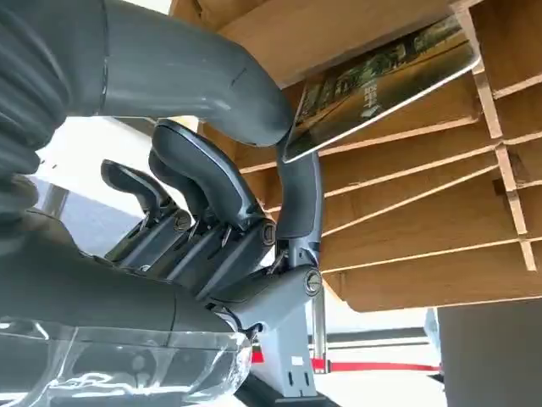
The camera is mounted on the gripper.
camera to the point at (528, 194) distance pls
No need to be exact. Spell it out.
Six inches.
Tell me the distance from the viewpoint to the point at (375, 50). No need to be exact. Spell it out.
Five inches.
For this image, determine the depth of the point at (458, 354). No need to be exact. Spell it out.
Nine inches.
